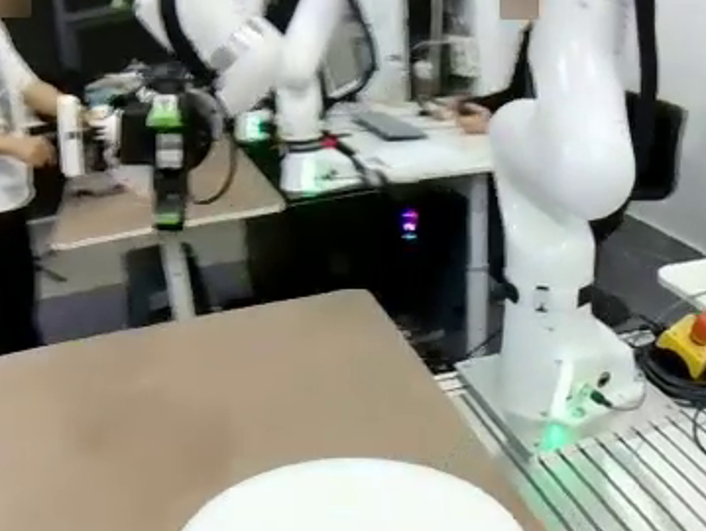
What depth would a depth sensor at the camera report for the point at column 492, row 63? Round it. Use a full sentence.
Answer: In camera coordinates, the point at column 492, row 63 has a depth of 175 inches.
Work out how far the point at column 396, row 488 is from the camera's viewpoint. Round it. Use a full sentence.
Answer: The point at column 396, row 488 has a depth from the camera of 5 inches.
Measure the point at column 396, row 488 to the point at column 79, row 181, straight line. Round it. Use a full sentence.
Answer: Between the point at column 396, row 488 and the point at column 79, row 181, the distance is 90 inches.
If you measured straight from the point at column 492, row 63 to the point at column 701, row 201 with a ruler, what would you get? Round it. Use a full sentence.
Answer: The straight-line distance between the point at column 492, row 63 and the point at column 701, row 201 is 74 inches.
